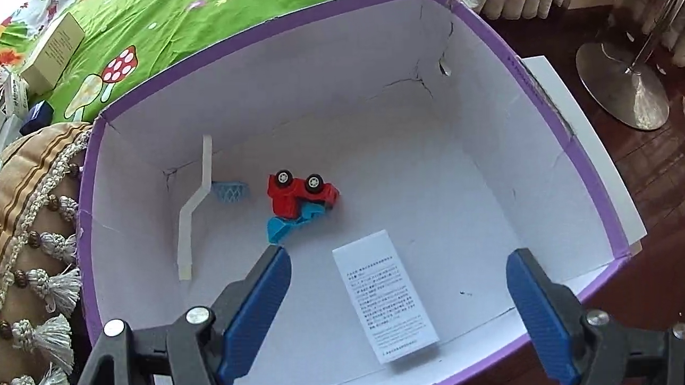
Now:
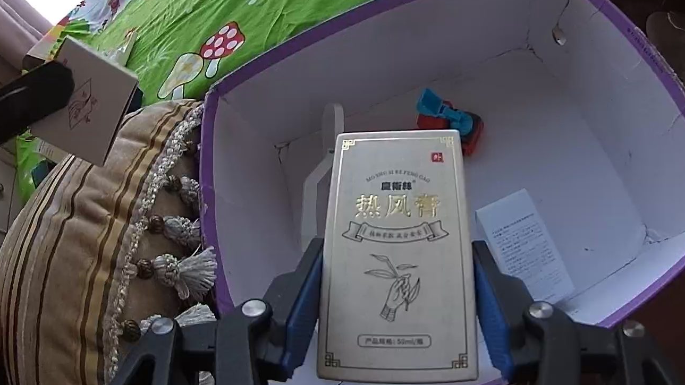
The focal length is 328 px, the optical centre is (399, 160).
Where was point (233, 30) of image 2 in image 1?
[130, 54]
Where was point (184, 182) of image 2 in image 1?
[62, 202]
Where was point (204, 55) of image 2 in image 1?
[104, 78]
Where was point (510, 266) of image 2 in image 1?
[365, 309]
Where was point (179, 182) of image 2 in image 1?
[58, 201]
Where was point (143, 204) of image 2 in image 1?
[25, 219]
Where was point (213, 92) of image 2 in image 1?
[100, 118]
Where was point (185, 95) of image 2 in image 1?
[83, 117]
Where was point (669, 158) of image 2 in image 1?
[552, 199]
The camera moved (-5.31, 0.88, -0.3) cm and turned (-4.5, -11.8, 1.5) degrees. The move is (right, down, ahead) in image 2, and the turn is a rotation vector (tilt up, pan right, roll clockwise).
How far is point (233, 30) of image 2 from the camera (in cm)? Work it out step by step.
In image 1: (130, 54)
Lens distortion: too large to triangulate
Depth by eye ≈ 26.6 cm
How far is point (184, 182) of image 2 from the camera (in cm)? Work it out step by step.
In image 1: (62, 202)
Lens distortion: too large to triangulate
Depth by eye ≈ 17.6 cm
